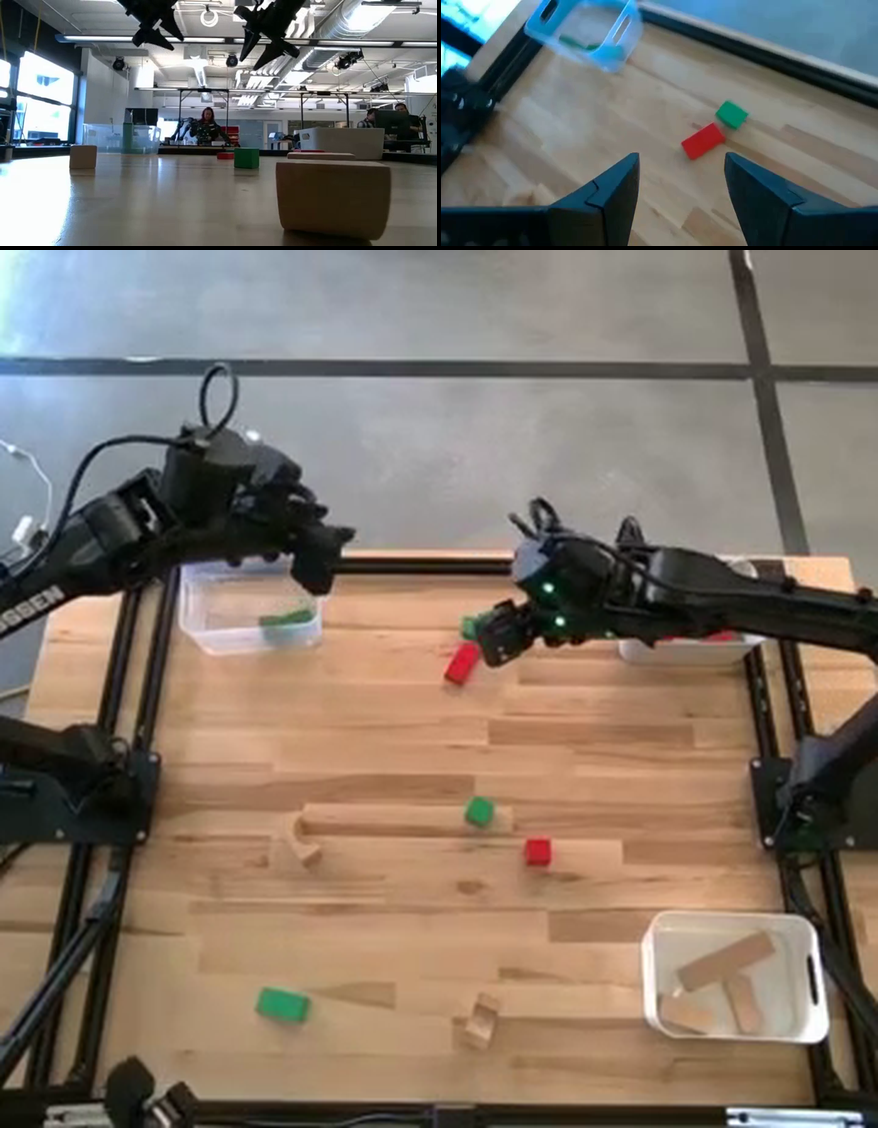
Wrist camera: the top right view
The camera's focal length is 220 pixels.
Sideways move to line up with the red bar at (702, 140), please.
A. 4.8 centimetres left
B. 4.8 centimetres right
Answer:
B
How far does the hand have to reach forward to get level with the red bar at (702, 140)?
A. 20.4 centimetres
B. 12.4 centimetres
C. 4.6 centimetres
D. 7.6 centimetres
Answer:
A
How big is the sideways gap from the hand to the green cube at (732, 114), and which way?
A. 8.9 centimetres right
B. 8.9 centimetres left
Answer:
A
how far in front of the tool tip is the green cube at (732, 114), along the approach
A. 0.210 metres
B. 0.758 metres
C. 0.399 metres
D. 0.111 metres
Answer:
A
